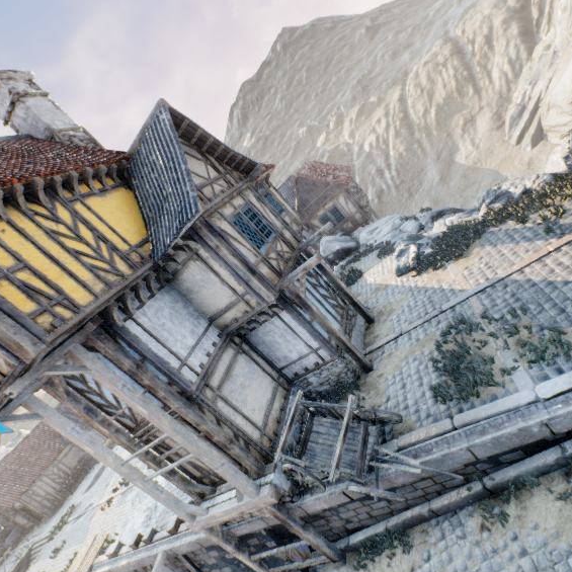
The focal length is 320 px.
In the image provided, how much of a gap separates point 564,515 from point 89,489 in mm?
29429

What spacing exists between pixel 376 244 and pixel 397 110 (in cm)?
4589

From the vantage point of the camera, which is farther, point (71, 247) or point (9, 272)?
point (71, 247)

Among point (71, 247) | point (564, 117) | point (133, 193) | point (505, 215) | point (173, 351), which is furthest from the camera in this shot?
point (564, 117)

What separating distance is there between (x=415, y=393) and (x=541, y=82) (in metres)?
40.0

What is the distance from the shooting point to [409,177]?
44.7 meters

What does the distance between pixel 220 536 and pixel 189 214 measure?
30.5ft

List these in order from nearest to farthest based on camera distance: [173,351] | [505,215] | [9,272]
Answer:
[9,272] → [173,351] → [505,215]

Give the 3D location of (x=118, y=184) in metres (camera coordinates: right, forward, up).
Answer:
(-4.97, 9.72, 3.02)

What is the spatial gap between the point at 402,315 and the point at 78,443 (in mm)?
10487

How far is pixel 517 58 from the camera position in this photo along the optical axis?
123 feet

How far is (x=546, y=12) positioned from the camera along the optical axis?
36019mm

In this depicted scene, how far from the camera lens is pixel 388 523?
821 centimetres

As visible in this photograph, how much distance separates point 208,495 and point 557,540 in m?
8.52

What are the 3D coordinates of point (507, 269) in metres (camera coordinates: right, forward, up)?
(6.32, 9.20, 0.46)

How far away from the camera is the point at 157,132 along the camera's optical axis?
30.2 feet

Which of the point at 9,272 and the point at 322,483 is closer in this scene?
the point at 9,272

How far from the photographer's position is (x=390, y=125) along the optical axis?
53323 millimetres

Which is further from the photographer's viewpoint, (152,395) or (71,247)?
(152,395)

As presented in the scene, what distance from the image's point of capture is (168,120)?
8.88 meters

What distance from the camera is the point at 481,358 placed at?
7.36 meters

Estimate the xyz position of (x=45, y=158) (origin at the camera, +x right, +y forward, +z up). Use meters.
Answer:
(-6.52, 8.85, 3.46)

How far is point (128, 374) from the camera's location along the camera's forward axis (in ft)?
27.1
